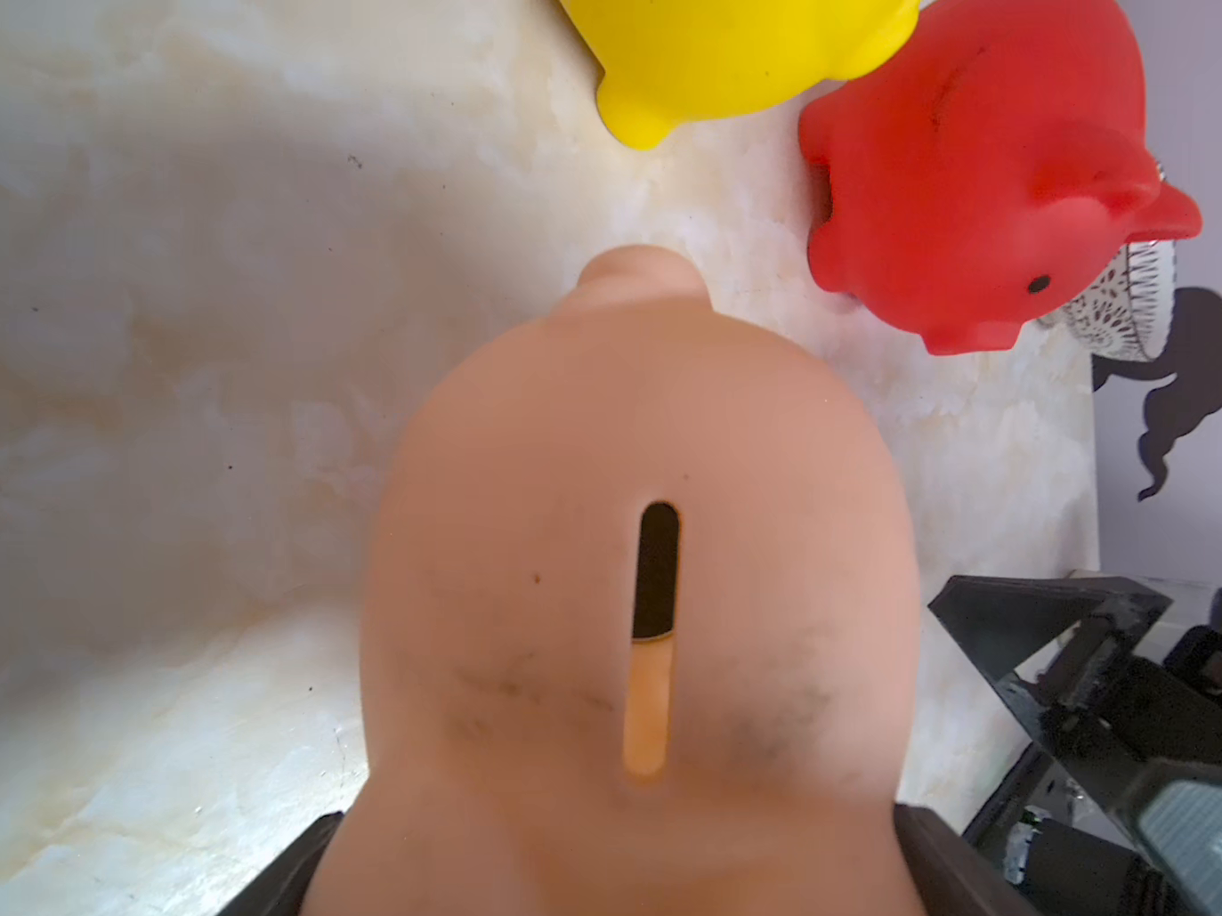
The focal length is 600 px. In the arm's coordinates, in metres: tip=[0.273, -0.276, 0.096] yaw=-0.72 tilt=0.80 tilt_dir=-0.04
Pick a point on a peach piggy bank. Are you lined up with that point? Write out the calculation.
Peach piggy bank: pixel (630, 444)
Where the gripper would land if lowered straight down: (613, 850)
Gap right in the picture ≈ -0.012 m, after correcting for the viewing angle (in raw pixels, the point is right of the landing spot)
Gap up in the picture ≈ 0.058 m
Picture right, in the arm's axes = (cos(yaw), sin(yaw)) = (cos(-0.72), sin(-0.72)) = (0.752, -0.659)
Picture up, in the arm's axes = (-sin(yaw), cos(yaw)) = (0.659, 0.752)
Move = gap right × picture right + gap up × picture up = -0.012 × (0.752, -0.659) + 0.058 × (0.659, 0.752) = (0.029, 0.052) m
Target = tip + move = (0.273, -0.276) + (0.029, 0.052) = (0.302, -0.224) m
Distance to move = √(0.029² + 0.052²) = 0.060 m
Lined up (within 0.02 m)? 0.060 ≥ 0.02, so no
